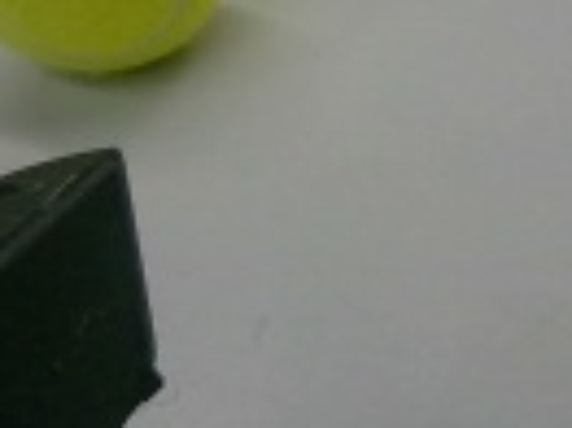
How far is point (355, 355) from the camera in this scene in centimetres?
17.0

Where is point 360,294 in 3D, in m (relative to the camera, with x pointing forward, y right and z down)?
(0.181, 0.014, 0.015)

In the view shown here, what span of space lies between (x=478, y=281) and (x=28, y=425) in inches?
4.42

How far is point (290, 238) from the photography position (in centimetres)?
19.7

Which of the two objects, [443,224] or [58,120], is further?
[58,120]

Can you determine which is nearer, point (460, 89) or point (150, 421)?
point (150, 421)

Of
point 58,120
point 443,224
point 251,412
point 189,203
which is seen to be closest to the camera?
point 251,412

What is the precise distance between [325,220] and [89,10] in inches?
2.83

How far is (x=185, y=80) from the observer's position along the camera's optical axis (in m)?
0.25

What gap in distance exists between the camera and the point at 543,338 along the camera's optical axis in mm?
162

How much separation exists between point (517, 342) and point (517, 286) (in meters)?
0.01

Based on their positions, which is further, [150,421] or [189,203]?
[189,203]

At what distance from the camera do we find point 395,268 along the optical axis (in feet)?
0.60

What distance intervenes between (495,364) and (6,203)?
0.323 feet

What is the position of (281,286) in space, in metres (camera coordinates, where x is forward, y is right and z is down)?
(0.188, 0.000, 0.014)

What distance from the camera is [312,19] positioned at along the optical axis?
26.0 centimetres

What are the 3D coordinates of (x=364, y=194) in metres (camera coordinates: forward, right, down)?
(0.202, 0.017, -0.004)

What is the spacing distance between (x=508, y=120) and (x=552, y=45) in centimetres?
3.1

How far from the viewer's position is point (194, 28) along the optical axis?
0.795 feet

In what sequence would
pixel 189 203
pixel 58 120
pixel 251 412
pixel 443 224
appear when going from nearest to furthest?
1. pixel 251 412
2. pixel 443 224
3. pixel 189 203
4. pixel 58 120

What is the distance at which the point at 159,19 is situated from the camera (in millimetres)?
231

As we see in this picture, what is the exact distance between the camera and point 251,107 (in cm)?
23.4
